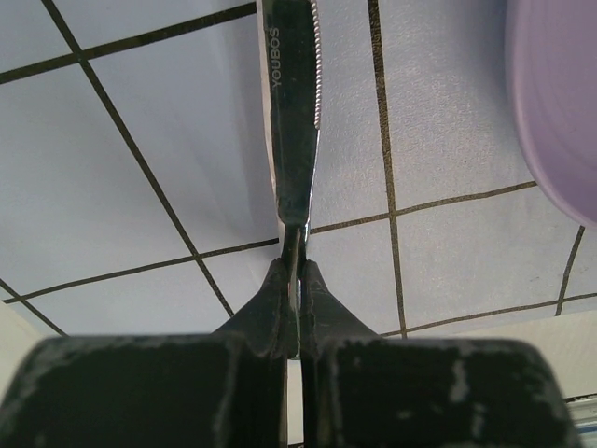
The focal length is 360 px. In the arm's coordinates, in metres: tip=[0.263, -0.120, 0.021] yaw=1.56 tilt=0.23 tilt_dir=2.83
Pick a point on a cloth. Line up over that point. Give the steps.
Cloth: at (140, 186)
Spot straight below the gripper: (294, 255)
Error right in the image ≈ -0.055 m
Error up in the image ≈ 0.037 m
Image right, in the arm's axes = (cos(yaw), sin(yaw)) = (cos(1.56), sin(1.56)) = (0.011, 1.000)
Image up, in the arm's axes = (-sin(yaw), cos(yaw)) = (-1.000, 0.011)
Move = error right * image right + error up * image up = -0.055 * (0.011, 1.000) + 0.037 * (-1.000, 0.011) = (-0.038, -0.055) m
New position = tip + move = (0.263, -0.120) + (-0.038, -0.055) = (0.225, -0.175) m
Length of the move = sqrt((-0.038)^2 + (-0.055)^2) = 0.067 m
Lined up before the move (within 0.02 m)? 0.067 >= 0.02, so no
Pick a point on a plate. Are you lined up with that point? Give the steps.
Plate: at (559, 103)
Spot straight below the gripper: (294, 255)
Error right in the image ≈ 0.080 m
Error up in the image ≈ 0.068 m
Image right, in the arm's axes = (cos(yaw), sin(yaw)) = (cos(1.56), sin(1.56)) = (0.011, 1.000)
Image up, in the arm's axes = (-sin(yaw), cos(yaw)) = (-1.000, 0.011)
Move = error right * image right + error up * image up = 0.080 * (0.011, 1.000) + 0.068 * (-1.000, 0.011) = (-0.067, 0.081) m
New position = tip + move = (0.263, -0.120) + (-0.067, 0.081) = (0.196, -0.039) m
Length of the move = sqrt((-0.067)^2 + 0.081^2) = 0.105 m
Lined up (within 0.02 m)? 0.105 >= 0.02, so no
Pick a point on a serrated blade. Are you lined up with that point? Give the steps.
Serrated blade: at (294, 140)
Spot straight below the gripper: (294, 255)
Error right in the image ≈ -0.001 m
Error up in the image ≈ 0.061 m
Image right, in the arm's axes = (cos(yaw), sin(yaw)) = (cos(1.56), sin(1.56)) = (0.011, 1.000)
Image up, in the arm's axes = (-sin(yaw), cos(yaw)) = (-1.000, 0.011)
Move = error right * image right + error up * image up = -0.001 * (0.011, 1.000) + 0.061 * (-1.000, 0.011) = (-0.061, 0.000) m
New position = tip + move = (0.263, -0.120) + (-0.061, 0.000) = (0.202, -0.120) m
Length of the move = sqrt((-0.061)^2 + 0.000^2) = 0.061 m
Lined up (within 0.02 m)? 0.061 >= 0.02, so no
